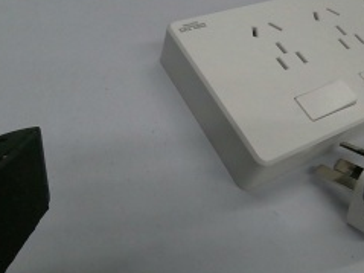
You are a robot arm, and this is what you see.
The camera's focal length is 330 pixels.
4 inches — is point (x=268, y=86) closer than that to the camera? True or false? false
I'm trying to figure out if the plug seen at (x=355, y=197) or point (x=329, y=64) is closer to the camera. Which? plug seen at (x=355, y=197)
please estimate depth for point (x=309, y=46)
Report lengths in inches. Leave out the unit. 6.8
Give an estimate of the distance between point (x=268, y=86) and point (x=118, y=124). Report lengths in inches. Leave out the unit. 2.9
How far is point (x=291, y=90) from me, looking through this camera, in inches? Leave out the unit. 6.0
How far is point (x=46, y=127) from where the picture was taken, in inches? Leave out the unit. 6.0
